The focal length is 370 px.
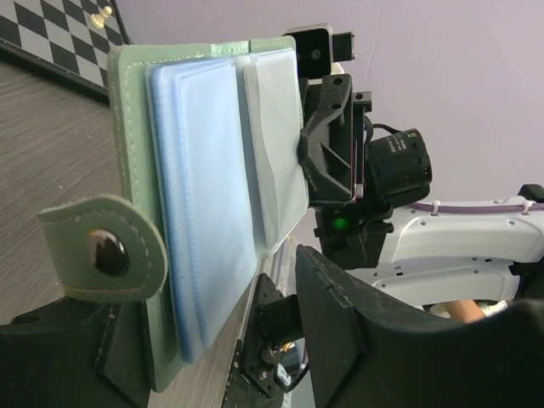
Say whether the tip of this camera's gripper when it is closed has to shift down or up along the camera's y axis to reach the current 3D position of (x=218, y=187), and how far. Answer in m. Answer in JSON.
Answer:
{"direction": "up", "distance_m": 0.024}

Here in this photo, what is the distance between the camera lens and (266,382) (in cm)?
48.3

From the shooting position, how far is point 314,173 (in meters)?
0.229

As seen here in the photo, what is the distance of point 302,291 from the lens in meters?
0.132

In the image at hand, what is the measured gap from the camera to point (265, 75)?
0.508 feet

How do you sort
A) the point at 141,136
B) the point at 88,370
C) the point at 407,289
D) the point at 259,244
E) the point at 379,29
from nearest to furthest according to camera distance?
the point at 88,370, the point at 141,136, the point at 259,244, the point at 407,289, the point at 379,29

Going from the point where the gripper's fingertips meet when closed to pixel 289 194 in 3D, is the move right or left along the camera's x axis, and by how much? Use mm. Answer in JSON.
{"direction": "right", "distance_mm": 26}

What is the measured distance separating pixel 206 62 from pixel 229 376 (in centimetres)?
41.5

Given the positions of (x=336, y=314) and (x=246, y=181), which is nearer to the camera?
(x=336, y=314)

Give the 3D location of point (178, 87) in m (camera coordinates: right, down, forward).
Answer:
(-0.025, -0.031, 0.094)

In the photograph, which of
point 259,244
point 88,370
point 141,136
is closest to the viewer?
point 88,370

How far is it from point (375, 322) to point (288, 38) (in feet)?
0.533

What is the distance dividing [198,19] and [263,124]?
0.576 meters

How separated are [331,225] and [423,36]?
43.0 centimetres

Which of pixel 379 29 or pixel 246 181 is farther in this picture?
pixel 379 29

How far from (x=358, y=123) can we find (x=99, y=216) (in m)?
0.259

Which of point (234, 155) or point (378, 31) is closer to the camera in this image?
point (234, 155)

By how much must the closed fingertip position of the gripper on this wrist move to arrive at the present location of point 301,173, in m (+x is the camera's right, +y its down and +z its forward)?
(0.034, -0.036, 0.069)

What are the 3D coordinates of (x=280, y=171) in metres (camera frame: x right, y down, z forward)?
(0.003, -0.016, 0.179)

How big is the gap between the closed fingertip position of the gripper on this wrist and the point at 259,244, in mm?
29

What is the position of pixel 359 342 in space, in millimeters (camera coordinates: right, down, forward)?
(17, 27, 74)

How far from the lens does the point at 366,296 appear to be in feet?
0.300

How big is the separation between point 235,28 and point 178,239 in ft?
2.055

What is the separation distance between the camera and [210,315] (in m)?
0.121

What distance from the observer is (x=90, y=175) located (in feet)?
1.297

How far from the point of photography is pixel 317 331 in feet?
0.358

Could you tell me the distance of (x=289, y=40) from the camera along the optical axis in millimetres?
190
